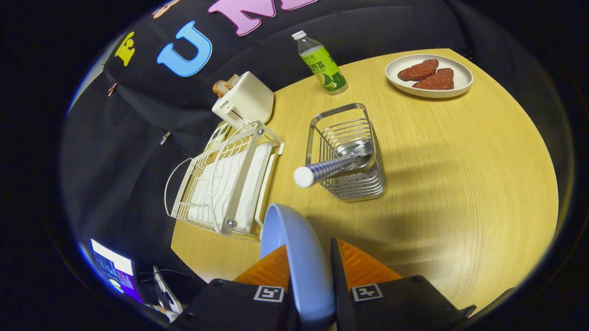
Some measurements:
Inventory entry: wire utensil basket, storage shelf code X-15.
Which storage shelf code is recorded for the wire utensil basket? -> The recorded storage shelf code is X-15.
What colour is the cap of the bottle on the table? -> The cap of the bottle is white.
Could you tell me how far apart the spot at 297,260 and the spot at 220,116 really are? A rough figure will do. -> 19 in
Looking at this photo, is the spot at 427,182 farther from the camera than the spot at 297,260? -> yes
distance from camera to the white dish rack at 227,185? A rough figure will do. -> 17 in
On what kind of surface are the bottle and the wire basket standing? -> They are standing on a light wood-coloured tabletop.
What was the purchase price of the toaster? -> The purchase price of the toaster cannot be determined from the photo.
